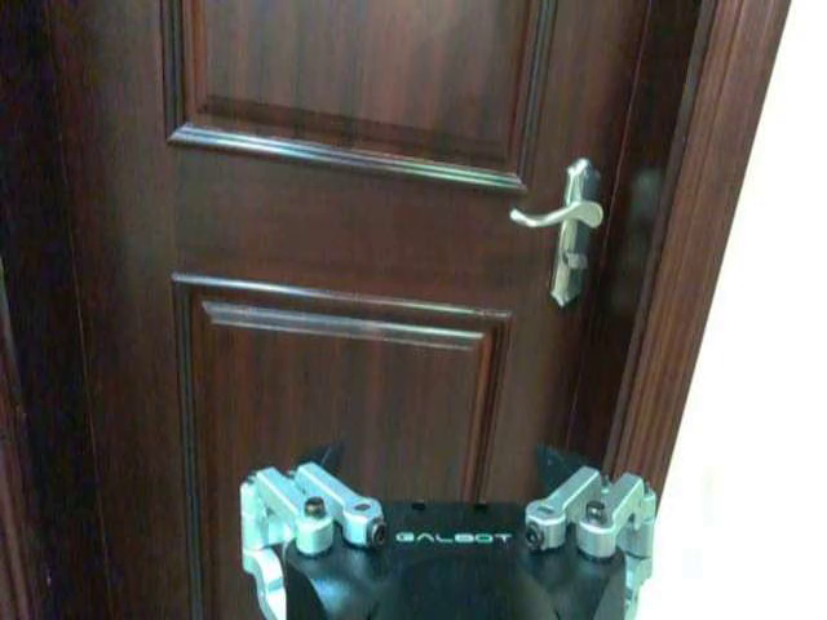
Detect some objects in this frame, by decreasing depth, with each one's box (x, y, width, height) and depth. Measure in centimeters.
brown wooden door: [50, 0, 597, 617]; 53.0 cm
silver door handle: [509, 159, 94, 148]; 51.0 cm

